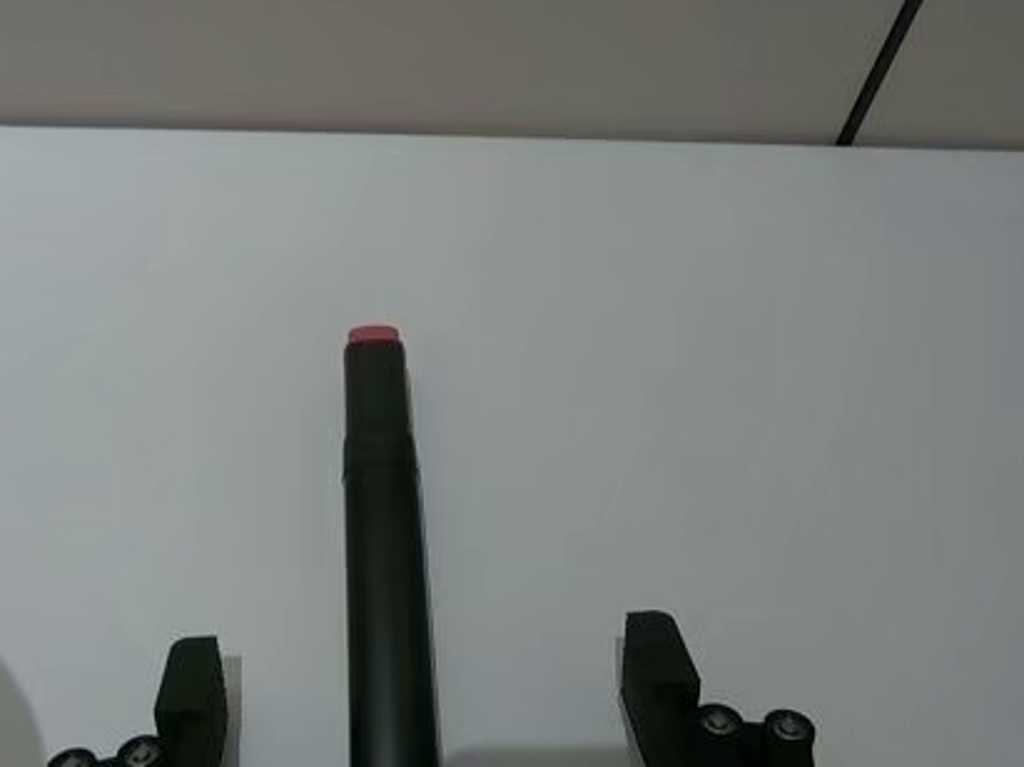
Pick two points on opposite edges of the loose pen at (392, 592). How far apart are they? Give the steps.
Actual span ≈ 1.5 cm
Edge pixels: (347, 595), (427, 591)
Span in the image = √((427 − 347)² + (595 − 591)²) = 80 px
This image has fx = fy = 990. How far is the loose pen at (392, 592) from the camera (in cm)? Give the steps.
Depth = focal length × actual span ÷ span in the image = 990 × 1.5 ÷ 80 = 18.6 cm
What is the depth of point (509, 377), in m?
0.232
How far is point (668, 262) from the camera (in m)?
0.252
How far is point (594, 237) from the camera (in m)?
0.256
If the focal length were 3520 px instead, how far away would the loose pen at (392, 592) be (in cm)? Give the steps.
Depth = focal length × actual span ÷ span in the image = 3520 × 1.5 ÷ 80 = 66.0 cm
